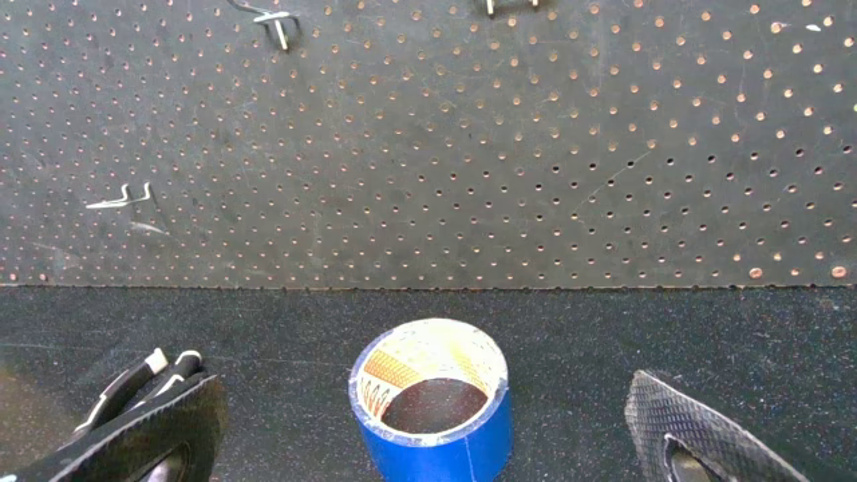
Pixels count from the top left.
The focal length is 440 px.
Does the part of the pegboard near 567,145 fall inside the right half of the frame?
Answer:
yes
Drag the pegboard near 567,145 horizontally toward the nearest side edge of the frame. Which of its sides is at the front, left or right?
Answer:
right
